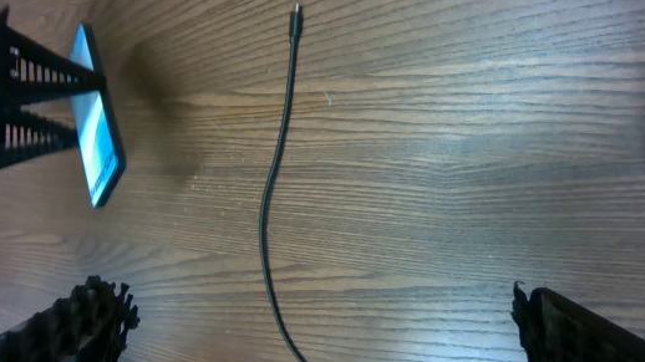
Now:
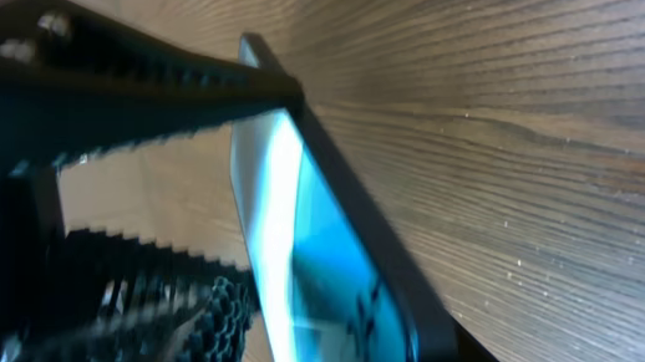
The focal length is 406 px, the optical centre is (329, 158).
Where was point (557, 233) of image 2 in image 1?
[206, 154]
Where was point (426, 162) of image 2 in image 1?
[148, 132]
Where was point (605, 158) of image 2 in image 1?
[217, 111]
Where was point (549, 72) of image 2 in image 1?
[193, 74]
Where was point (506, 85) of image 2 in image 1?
[178, 82]
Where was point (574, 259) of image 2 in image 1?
[214, 166]
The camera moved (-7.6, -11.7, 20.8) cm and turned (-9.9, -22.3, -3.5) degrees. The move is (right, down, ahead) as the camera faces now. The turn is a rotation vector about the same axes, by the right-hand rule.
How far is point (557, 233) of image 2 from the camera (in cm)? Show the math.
Same point in image 1: (206, 154)
Lens distortion: small
With the camera's turn undone = (206, 154) rotated by (9.9, 22.3, 3.5) degrees = (370, 81)
Shift in x = 370 - 557 = -187 px
Pixels from centre = 370 - 329 = 41 px
Depth = (focal length · move right - pixels from centre · move ahead) / shift = (406 · (-7.6) - 41 · 20.8) / (-187) = (-3085.6 - 852.8) / (-187) = -3938.4 / (-187) = 21.1 cm
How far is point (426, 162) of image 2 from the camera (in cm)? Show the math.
Same point in image 1: (148, 132)
Lens distortion: small
With the camera's turn undone = (148, 132) rotated by (9.9, 22.3, 3.5) degrees = (318, 59)
Shift in x = 318 - 426 = -108 px
Pixels from centre = 318 - 329 = -11 px
Depth = (focal length · move right - pixels from centre · move ahead) / shift = (406 · (-7.6) - (-11) · 20.8) / (-108) = (-3085.6 - (-228.8)) / (-108) = -2856.8 / (-108) = 26.5 cm
